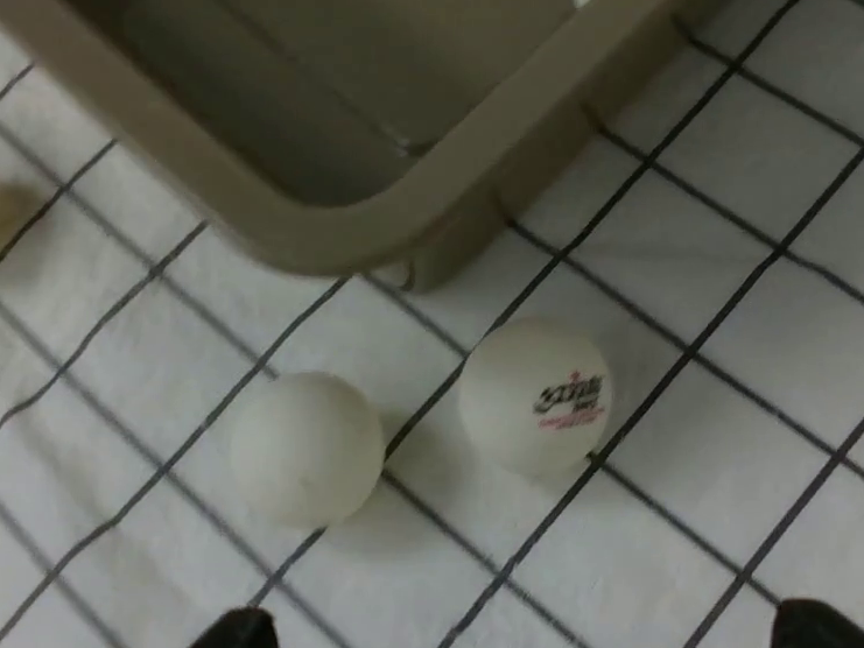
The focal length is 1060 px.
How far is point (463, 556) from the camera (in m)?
0.28
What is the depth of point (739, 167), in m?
0.31
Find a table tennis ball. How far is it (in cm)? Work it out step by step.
Position in the image: (534, 382)
Endpoints: (464, 369), (605, 425)
Size in the image = √((605 − 464)² + (425 − 369)²) = 152 px
Physical size ≈ 3.8 cm
Distance = focal length × physical size / size in the image = 1060 × 3.8 / 152 = 26.5 cm
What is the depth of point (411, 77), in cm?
33.4
